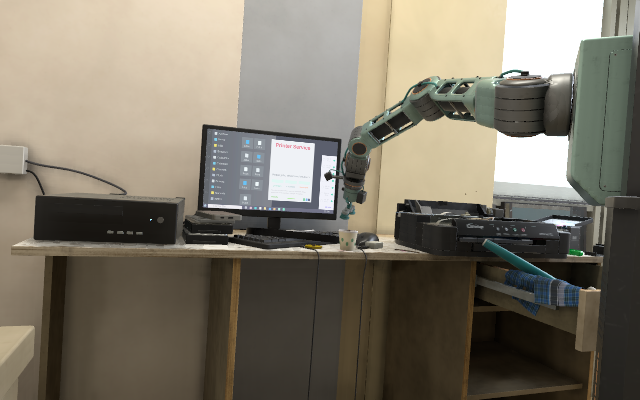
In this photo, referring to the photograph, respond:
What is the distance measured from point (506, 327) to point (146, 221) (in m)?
1.465

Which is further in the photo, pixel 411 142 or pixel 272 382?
pixel 411 142

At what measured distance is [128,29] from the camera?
139.5cm

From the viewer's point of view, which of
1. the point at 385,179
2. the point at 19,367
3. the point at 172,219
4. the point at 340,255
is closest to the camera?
the point at 19,367

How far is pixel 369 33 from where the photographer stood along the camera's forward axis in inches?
65.48

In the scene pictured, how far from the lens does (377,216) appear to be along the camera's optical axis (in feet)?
5.570

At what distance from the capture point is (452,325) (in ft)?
4.401

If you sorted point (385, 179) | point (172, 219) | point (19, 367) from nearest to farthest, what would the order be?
point (19, 367)
point (172, 219)
point (385, 179)

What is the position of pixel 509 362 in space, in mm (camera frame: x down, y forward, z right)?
(586, 1627, 683)

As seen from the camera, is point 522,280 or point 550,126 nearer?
point 550,126

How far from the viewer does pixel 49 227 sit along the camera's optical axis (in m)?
0.968

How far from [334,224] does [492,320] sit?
0.806m

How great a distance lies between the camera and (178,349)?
4.868 feet

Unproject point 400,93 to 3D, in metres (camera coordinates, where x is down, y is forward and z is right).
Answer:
(-0.403, 1.707, 0.305)

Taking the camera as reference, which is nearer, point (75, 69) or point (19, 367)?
point (19, 367)

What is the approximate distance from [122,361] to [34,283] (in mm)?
356

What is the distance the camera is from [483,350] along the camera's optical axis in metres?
1.739

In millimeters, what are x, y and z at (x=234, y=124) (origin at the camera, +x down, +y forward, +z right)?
(-253, 1513, -287)

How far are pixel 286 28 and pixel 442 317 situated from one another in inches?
42.79

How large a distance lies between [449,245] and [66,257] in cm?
110.8

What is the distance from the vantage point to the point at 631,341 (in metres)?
0.588

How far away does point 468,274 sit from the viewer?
4.216 feet

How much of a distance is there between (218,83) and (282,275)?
68.9 centimetres
